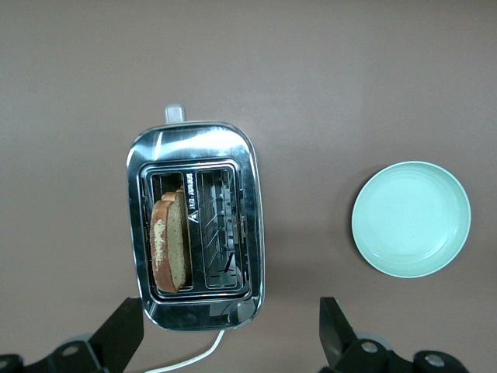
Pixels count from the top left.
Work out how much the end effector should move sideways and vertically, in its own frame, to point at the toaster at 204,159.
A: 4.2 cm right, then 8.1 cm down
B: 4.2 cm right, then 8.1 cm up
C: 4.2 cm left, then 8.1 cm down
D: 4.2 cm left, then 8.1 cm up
D
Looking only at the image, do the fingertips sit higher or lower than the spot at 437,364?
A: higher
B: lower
A
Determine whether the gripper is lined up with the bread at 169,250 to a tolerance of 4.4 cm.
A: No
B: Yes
A
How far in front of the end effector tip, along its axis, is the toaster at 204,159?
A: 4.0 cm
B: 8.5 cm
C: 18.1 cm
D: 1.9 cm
C
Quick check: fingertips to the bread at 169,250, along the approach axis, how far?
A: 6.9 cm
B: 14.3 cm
B
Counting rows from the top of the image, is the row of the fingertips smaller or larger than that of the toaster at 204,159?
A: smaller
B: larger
B
